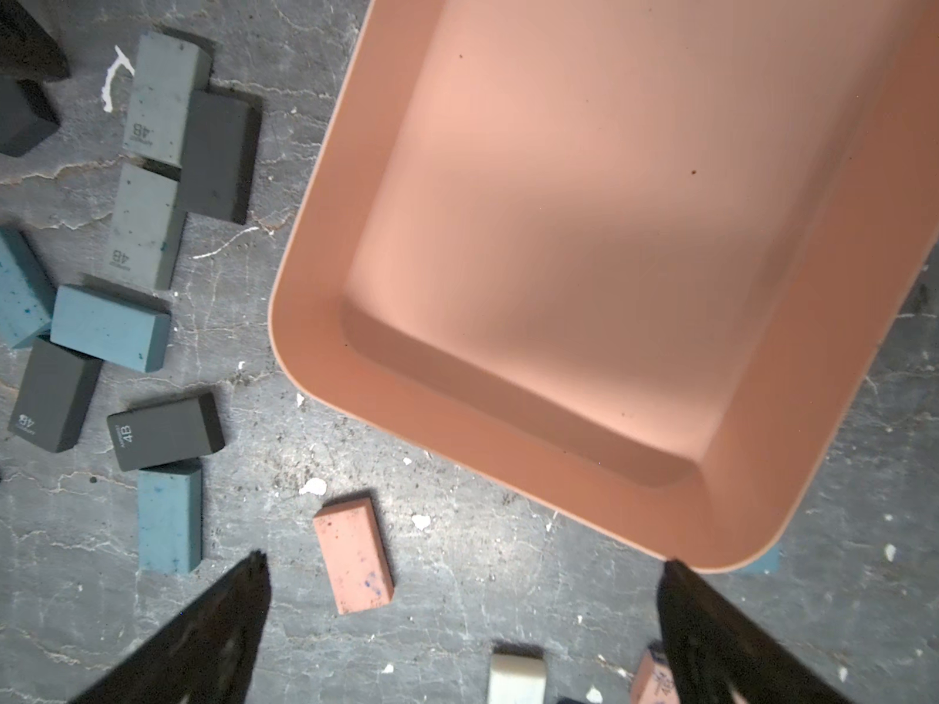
The planar move that aligns the end effector with the dark grey eraser @ (10, 119) is 7.5 inches left and 3.8 inches up.
The planar move that aligns the end effector with the salmon-pink storage box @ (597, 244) is 2.0 inches right and 2.1 inches up.
Depth-wise, along the approach, the pink eraser @ (354, 563) lies in front of the fingers by 2.2 inches.
Counting only the direction the gripper points, the salmon-pink storage box is ahead of the jaw tips by 4.1 inches.
Ignoring sideways offset, the dark grey eraser @ (10, 119) is ahead of the fingertips along the gripper's pointing direction by 4.7 inches.
To reach the pink eraser @ (354, 563), the hand has to go left.
